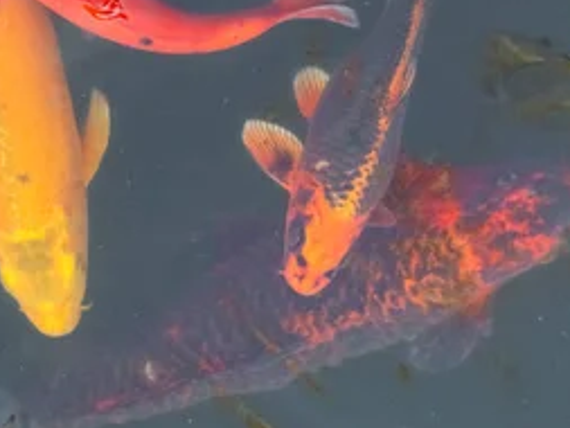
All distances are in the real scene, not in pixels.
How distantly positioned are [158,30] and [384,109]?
0.65 m

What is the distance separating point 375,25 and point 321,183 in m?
0.51

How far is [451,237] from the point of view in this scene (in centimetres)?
396

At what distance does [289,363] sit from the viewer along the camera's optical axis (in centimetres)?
424

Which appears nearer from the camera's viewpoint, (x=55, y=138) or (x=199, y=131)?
(x=55, y=138)

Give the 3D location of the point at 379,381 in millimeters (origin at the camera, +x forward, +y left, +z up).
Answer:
(4324, -296, -527)

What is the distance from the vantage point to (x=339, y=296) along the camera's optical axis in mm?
4044

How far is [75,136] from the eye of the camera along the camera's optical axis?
143 inches

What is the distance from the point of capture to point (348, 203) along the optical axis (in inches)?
147

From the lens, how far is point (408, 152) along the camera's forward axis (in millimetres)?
4111

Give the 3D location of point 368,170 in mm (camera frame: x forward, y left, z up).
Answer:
(3701, -226, 121)

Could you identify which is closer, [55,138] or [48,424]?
[55,138]

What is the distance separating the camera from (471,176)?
4.05m

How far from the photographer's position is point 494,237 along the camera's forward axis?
155 inches

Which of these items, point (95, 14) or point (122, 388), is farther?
point (122, 388)

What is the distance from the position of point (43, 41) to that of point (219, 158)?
2.91 feet

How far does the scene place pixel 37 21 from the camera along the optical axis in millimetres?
3450

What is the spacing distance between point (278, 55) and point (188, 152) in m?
0.42

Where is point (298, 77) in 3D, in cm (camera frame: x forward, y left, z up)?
(396, -4, 40)

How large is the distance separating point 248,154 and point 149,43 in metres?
0.72

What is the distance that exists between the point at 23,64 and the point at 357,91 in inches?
35.8
